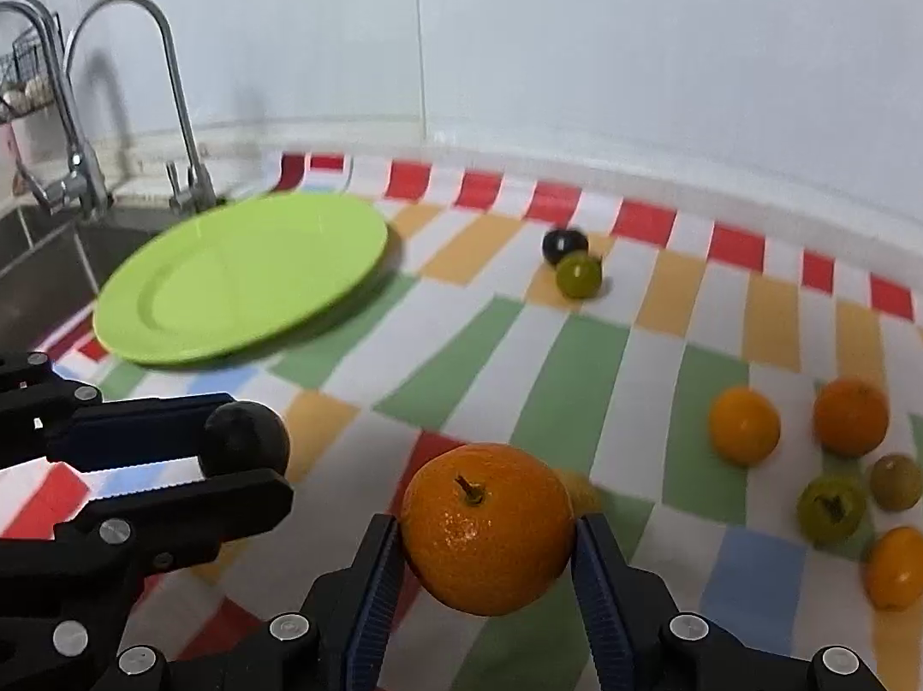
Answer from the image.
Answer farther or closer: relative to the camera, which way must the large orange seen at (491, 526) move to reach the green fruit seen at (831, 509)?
farther
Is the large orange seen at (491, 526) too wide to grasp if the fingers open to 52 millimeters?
no
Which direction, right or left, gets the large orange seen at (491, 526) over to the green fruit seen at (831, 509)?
right
